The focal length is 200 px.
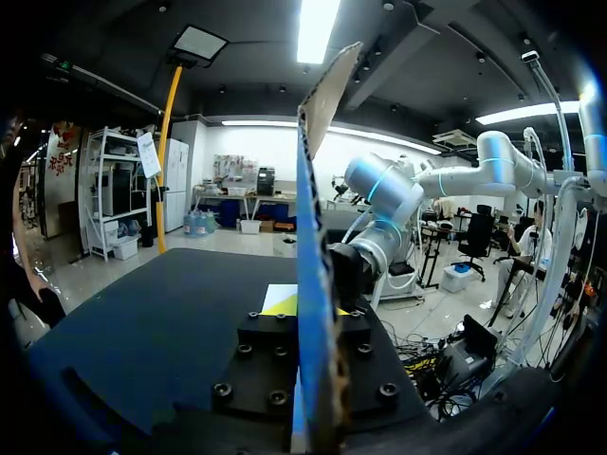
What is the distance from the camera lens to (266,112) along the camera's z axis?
4200 millimetres

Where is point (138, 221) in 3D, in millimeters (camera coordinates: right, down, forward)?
(-2880, -14, 2595)

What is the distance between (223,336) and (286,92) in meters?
5.114

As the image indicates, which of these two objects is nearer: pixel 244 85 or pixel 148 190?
pixel 148 190

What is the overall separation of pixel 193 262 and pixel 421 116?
230.19 inches

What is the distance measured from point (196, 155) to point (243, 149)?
3.965 feet

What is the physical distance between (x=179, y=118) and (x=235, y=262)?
5.224 metres

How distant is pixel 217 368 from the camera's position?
0.217 m

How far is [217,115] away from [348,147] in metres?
3.435

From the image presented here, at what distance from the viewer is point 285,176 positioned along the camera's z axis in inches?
188.44

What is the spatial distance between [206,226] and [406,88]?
16.348 feet

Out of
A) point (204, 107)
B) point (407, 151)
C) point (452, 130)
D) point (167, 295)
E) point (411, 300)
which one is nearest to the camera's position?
point (167, 295)

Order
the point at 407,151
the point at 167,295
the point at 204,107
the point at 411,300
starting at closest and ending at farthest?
the point at 167,295
the point at 411,300
the point at 204,107
the point at 407,151

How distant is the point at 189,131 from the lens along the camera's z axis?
398.4cm

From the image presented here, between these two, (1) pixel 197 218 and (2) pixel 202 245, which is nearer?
(2) pixel 202 245

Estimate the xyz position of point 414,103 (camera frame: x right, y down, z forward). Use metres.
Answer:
(2.623, -2.831, 3.642)

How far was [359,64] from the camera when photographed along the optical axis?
265.7cm

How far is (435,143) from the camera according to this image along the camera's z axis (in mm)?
4404

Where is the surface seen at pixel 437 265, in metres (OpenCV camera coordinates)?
(2.185, 0.722, 2.724)

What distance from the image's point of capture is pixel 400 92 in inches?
131.74

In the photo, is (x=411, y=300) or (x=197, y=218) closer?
(x=411, y=300)

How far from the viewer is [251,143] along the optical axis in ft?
15.334

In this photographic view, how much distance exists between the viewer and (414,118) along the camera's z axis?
14.116 ft
